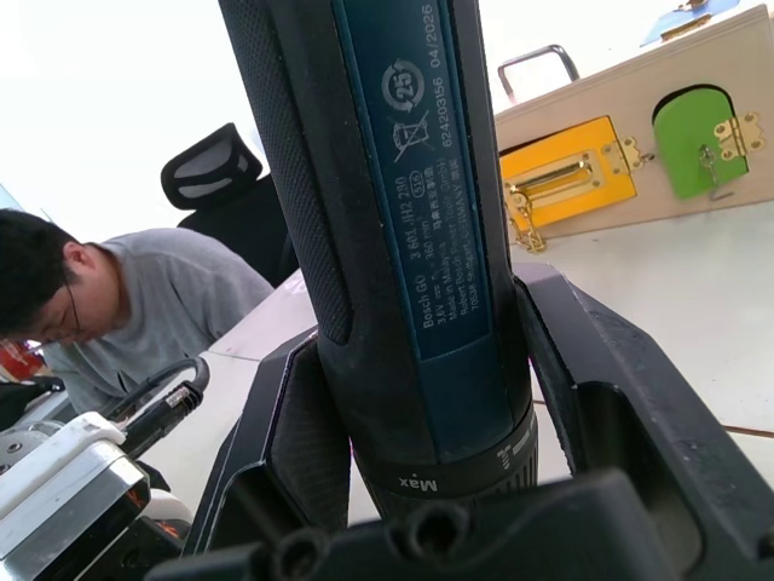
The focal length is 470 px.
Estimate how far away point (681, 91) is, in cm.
30.8
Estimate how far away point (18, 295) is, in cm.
74.1
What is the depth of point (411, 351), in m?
0.068
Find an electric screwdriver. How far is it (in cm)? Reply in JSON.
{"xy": [371, 111], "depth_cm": 5.7}
